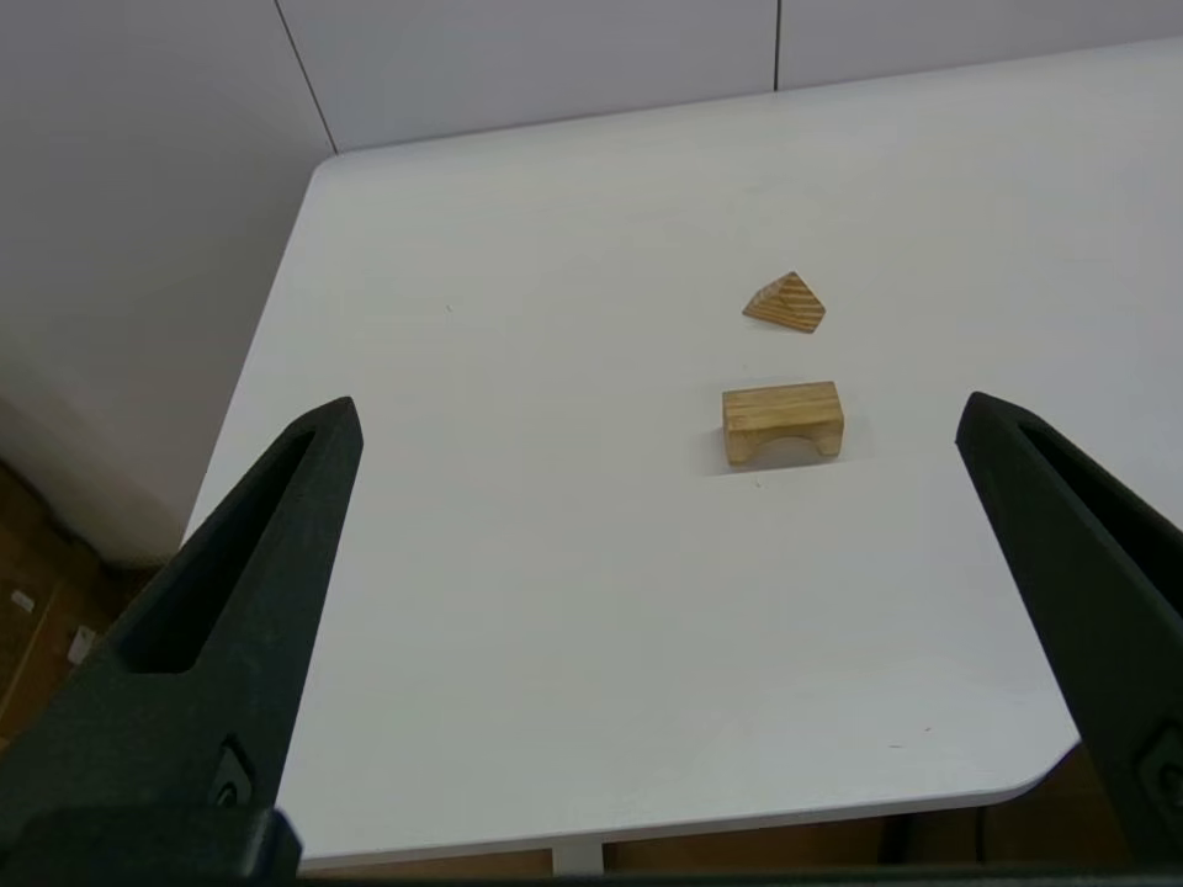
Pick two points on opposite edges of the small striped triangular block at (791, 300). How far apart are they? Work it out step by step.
Real size ≈ 4.4 cm
Opposite edges: (758, 291), (824, 310)
Apparent size = sqrt((824 - 758)^2 + (310 - 291)^2) = 69 px
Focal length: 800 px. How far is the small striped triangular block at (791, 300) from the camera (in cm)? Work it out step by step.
Depth = focal length * real size / apparent size = 800 * 4.4 / 69 = 51.0 cm
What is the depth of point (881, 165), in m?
0.613
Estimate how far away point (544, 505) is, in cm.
43.3
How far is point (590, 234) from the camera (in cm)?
59.4
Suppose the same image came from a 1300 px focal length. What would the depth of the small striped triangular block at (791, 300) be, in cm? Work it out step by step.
Depth = focal length * real size / apparent size = 1300 * 4.4 / 69 = 82.9 cm
